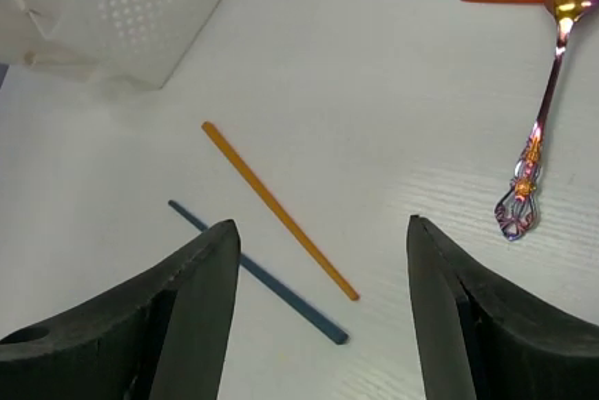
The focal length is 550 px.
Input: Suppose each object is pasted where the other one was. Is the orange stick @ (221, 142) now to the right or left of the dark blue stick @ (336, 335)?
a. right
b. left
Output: a. right
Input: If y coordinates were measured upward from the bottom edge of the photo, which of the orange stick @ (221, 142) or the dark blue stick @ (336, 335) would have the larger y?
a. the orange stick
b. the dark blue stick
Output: a. the orange stick
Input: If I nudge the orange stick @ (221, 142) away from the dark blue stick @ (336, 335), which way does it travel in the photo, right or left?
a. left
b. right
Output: a. left
